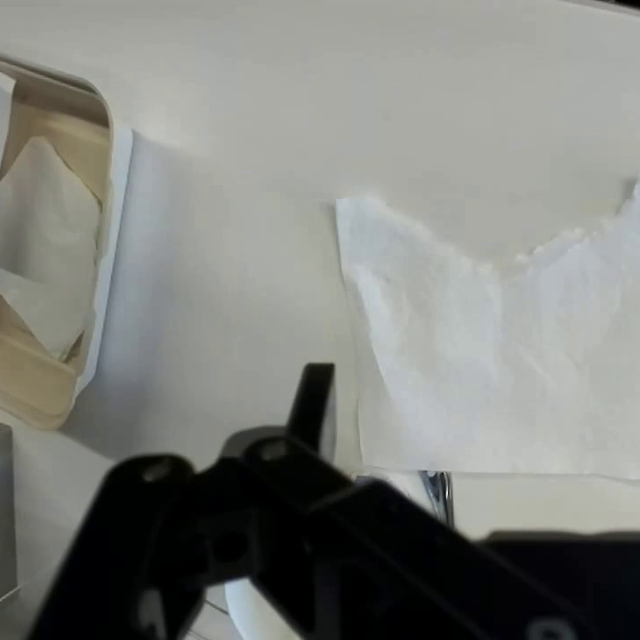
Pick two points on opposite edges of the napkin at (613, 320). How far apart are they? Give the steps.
Real size ≈ 15.1 cm
Edges: (604, 224), (629, 479)
Size in the image = √((629 - 604)² + (479 - 224)²) = 256 px
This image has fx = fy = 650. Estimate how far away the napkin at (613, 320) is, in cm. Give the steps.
Depth = focal length × real size / size in the image = 650 × 15.1 / 256 = 38.3 cm
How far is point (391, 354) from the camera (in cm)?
42.3
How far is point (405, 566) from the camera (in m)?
0.081
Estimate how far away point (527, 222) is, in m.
0.378
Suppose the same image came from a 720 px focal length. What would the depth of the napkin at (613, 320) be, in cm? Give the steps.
Depth = focal length × real size / size in the image = 720 × 15.1 / 256 = 42.5 cm
